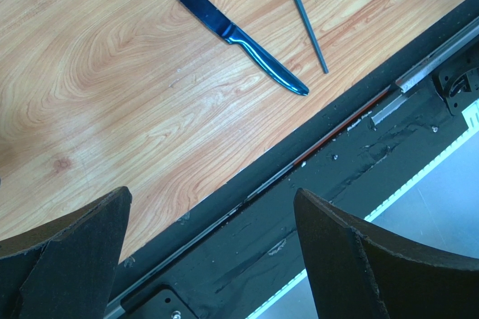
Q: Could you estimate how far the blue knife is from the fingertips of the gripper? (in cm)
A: 21.1 centimetres
